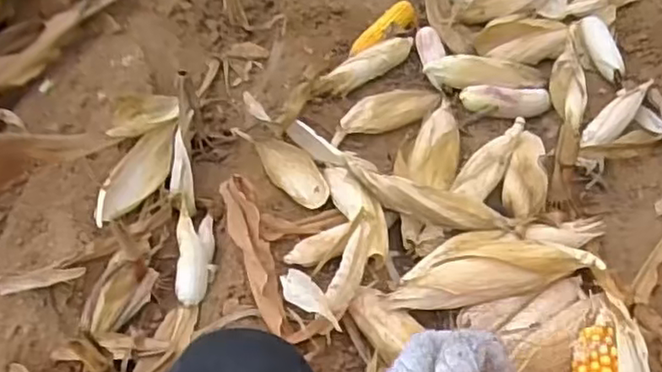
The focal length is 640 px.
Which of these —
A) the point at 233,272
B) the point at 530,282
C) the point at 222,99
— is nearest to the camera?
the point at 530,282

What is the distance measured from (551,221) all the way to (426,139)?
26.3 cm

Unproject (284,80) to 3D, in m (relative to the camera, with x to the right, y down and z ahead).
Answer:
(-0.096, -0.220, 1.335)

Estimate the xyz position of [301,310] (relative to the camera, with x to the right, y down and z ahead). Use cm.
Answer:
(-4.5, 18.6, 95.5)

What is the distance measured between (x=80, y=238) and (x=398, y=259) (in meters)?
0.515

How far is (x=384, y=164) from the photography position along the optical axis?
122.4 cm

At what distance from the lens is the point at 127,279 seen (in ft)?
3.305

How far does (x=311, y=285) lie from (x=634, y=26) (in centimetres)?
94.1

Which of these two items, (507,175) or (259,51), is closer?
(507,175)

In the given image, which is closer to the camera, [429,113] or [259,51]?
[429,113]

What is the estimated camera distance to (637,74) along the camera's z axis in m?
1.311

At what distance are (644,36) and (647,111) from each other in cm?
23.7

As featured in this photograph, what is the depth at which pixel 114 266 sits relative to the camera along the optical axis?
100.4cm

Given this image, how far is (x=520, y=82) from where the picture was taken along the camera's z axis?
4.137ft

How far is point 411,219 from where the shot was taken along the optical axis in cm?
104.0

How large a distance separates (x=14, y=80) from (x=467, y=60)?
0.962 m

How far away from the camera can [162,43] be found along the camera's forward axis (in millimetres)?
1432

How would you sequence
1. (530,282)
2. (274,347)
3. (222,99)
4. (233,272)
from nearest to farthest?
(274,347), (530,282), (233,272), (222,99)

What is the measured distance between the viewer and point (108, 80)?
1330mm

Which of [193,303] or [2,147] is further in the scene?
[2,147]

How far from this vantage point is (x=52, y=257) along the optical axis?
99.4 centimetres

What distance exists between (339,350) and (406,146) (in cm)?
40.2

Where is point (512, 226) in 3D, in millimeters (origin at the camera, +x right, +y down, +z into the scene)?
(285, 63, 1000)
